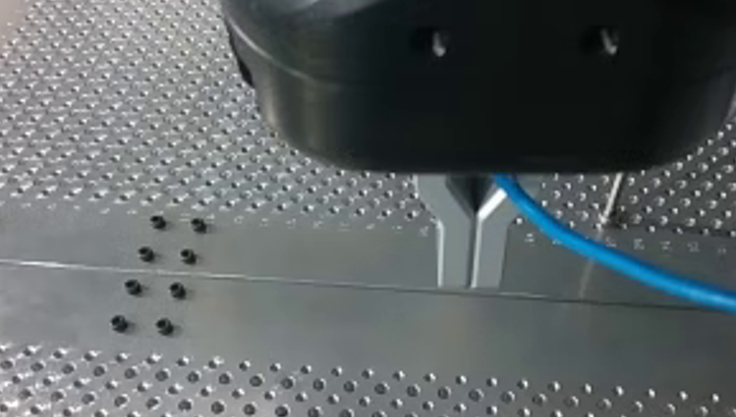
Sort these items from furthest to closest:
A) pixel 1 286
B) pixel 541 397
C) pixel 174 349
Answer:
pixel 1 286 → pixel 174 349 → pixel 541 397

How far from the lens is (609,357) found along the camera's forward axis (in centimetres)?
50.0

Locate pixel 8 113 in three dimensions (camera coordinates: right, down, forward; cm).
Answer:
(-30.1, -8.0, 67.5)

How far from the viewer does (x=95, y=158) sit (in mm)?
635

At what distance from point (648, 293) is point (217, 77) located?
16.17 inches

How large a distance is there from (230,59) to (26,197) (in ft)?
0.707

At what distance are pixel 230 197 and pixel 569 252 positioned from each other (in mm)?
261

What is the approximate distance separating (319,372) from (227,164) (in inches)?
8.23

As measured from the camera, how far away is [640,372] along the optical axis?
0.492 meters

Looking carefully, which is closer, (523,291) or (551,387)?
(551,387)

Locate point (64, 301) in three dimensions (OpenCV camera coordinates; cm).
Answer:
(-20.6, 6.4, 54.1)

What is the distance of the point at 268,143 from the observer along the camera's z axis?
645 mm

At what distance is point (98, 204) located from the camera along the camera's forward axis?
0.602 meters

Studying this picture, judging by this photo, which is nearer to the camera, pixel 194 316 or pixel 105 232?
pixel 194 316

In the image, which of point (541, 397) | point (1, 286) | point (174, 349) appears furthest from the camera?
point (1, 286)

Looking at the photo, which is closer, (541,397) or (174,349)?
(541,397)

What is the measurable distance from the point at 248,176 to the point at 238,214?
0.133 ft

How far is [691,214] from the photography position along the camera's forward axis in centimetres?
58.1

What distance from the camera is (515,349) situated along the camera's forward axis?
1.657 ft

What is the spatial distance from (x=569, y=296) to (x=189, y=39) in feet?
1.409

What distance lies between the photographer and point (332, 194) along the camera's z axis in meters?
0.604

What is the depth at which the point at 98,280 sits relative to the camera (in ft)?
1.813

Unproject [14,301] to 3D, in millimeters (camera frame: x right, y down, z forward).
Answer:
(-240, 64, 542)
